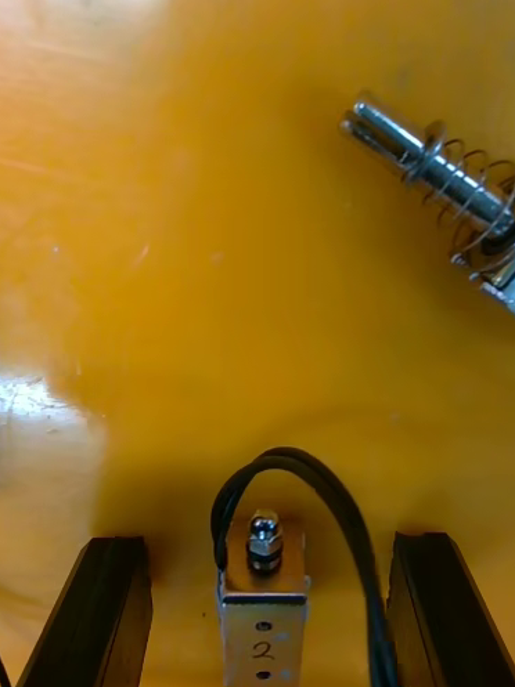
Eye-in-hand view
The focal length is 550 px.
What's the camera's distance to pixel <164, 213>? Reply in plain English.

From the lens, pixel <164, 213> is about 7cm away.

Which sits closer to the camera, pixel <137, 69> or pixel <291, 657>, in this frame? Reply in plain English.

Weighing pixel <137, 69> against pixel <291, 657> for camera distance, the nearer is pixel <137, 69>.

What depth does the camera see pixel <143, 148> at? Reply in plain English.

Seen from the camera, pixel <143, 148> lies at a depth of 7cm.

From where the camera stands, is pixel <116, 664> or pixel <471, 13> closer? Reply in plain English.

In the depth comparison of pixel <116, 664> and pixel <471, 13>, the closer one is pixel <471, 13>.

